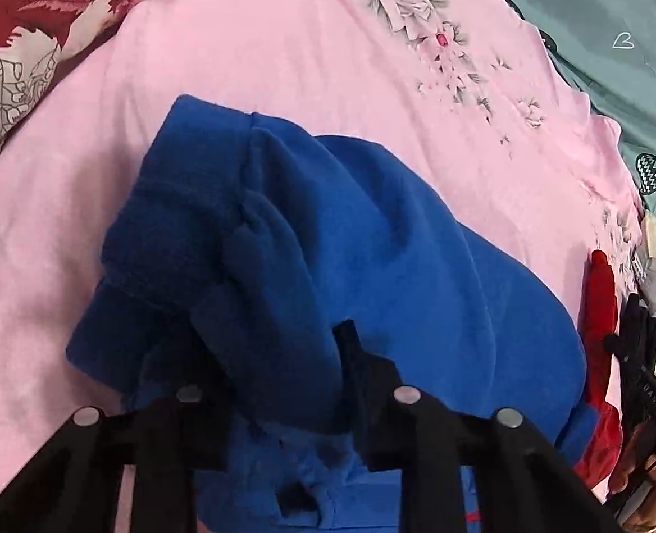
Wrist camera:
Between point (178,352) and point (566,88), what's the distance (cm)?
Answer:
Roughly 65.5 centimetres
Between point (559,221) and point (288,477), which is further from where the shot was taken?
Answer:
Point (559,221)
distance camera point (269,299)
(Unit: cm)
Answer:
Roughly 9.7 centimetres
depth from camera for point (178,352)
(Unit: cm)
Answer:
Roughly 10.2 centimetres
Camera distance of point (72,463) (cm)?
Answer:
Roughly 4.9 centimetres
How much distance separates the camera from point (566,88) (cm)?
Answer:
Roughly 42.9 centimetres
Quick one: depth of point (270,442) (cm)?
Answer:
Roughly 10.4 centimetres
